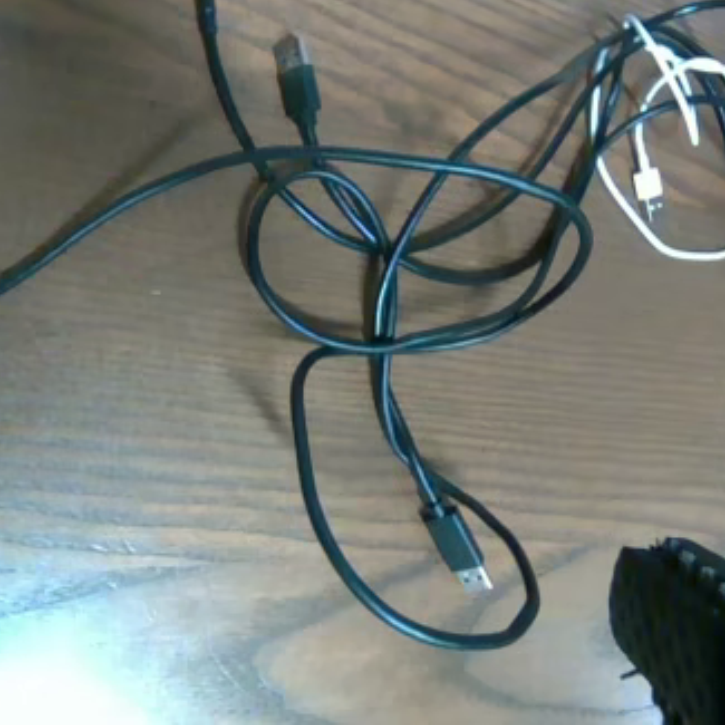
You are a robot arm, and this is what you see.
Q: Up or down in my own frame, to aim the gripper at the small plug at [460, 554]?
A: down
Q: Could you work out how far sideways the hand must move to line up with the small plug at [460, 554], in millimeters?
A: 73 mm to the right
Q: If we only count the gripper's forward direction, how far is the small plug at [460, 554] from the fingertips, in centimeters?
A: approx. 16.3 cm
